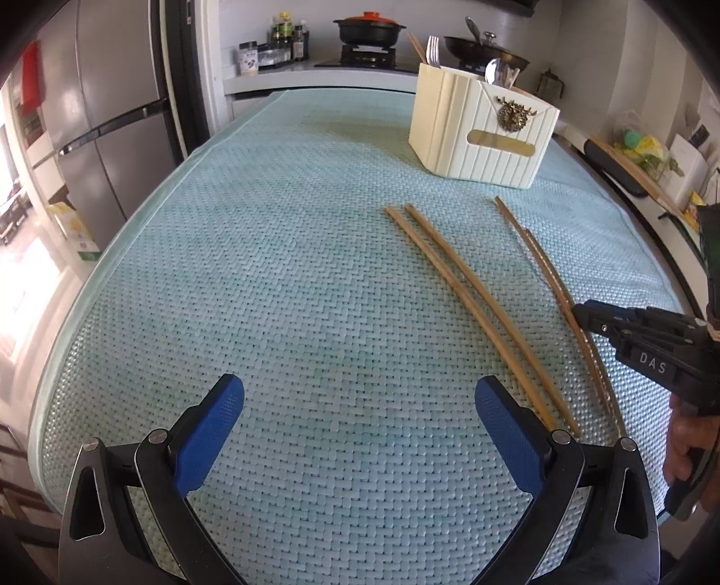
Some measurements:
For my depth test, please say which of the spot at (x=432, y=449) and the teal mat at (x=279, y=251) is the farther object. Reply in plain English. -> The more distant is the teal mat at (x=279, y=251).
Give a pixel on a cream utensil holder, and its distance along the optical axis in inches. -> (x=486, y=131), 9.2 in
